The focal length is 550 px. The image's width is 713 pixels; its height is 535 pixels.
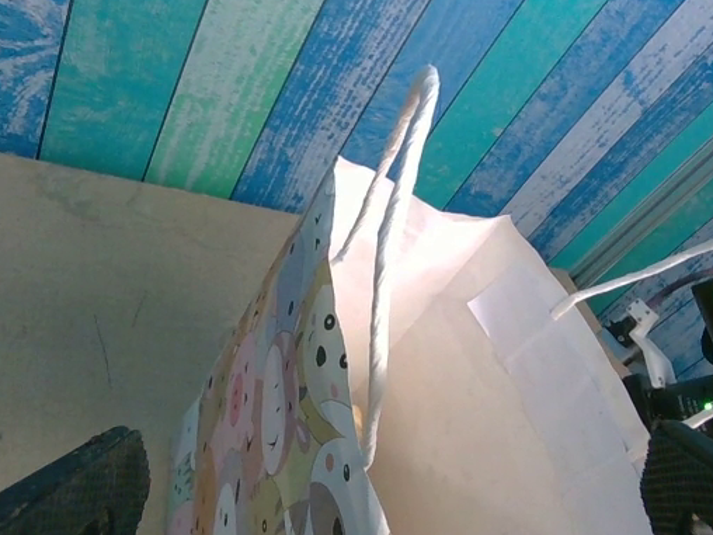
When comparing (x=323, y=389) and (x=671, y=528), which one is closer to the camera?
(x=671, y=528)

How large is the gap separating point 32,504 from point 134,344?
395 mm

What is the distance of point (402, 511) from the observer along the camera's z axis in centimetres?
33.0

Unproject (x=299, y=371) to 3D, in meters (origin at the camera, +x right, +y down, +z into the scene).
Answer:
(-0.020, 0.036, 0.193)

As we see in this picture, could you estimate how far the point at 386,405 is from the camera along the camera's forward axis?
35.6 centimetres

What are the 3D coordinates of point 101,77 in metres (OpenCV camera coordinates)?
(-0.226, -0.169, 0.498)

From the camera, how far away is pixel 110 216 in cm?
51.5

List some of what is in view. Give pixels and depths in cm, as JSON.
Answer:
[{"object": "paper bag", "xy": [291, 459], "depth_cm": 18.5}]

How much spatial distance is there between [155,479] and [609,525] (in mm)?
293

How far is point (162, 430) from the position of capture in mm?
405

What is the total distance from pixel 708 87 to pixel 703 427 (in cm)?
53.9

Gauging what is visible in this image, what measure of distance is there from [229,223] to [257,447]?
0.40 metres

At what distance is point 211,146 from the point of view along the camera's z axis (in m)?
0.58

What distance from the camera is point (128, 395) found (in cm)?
41.1

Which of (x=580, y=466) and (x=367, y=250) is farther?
(x=367, y=250)

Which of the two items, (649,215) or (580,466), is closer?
(580,466)

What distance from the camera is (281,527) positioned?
7.15 inches

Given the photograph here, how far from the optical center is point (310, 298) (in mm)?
199
